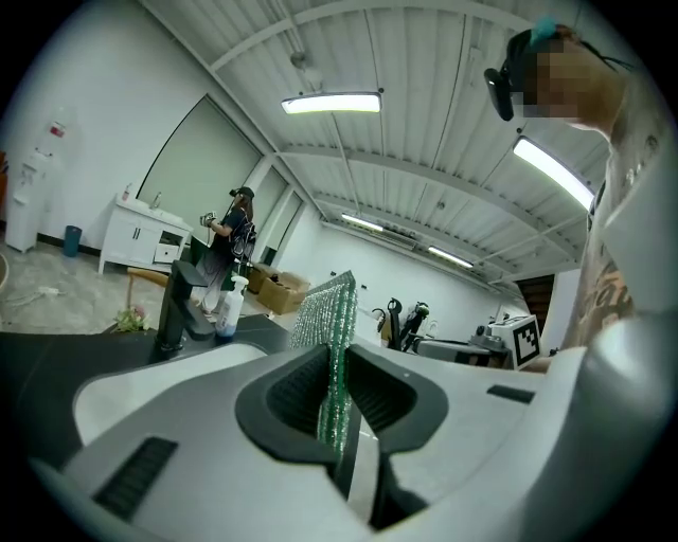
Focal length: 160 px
Query: which is deeper pixel column 431, row 190 or pixel column 423, row 349
Result: pixel column 431, row 190
Query: which is deeper pixel column 381, row 387 or pixel column 266, row 209
Result: pixel column 266, row 209
Query: which is deeper pixel column 259, row 215 or pixel column 336, row 204
Result: pixel column 336, row 204
Query: Find the real distance, not the image one, between pixel column 423, row 349 and pixel column 336, row 204. I need it in centimetres.
Result: 428 cm
Query: How far do you reckon pixel column 431, row 190 is from pixel column 266, row 209? I need it in centimetres.
Result: 345 cm
Query: i need the depth for pixel column 413, row 162
I need it in centimetres.
Result: 196 cm
Query: What's the as-the-crow-flies distance from pixel column 259, row 215 to pixel column 413, row 162? I need it in centimetres.
Result: 323 cm
